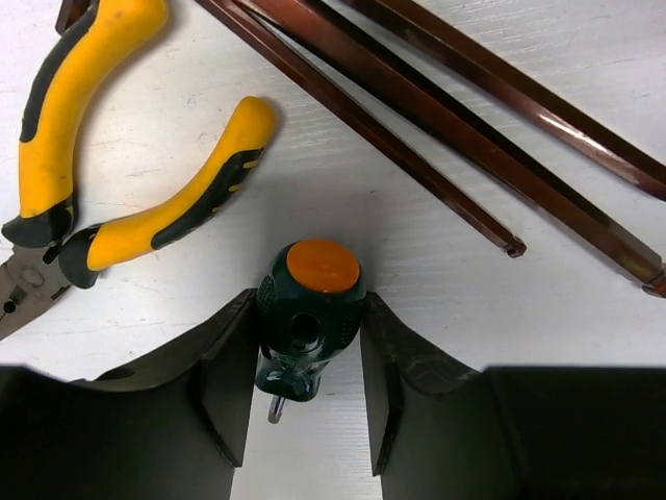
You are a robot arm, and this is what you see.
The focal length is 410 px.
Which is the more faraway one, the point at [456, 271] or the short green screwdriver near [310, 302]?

point at [456, 271]

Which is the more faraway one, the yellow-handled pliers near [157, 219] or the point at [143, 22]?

yellow-handled pliers near [157, 219]

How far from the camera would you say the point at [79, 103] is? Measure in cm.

11.2

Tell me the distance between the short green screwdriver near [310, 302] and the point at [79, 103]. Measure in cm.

8.5

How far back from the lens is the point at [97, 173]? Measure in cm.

13.3

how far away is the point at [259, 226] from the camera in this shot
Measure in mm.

138

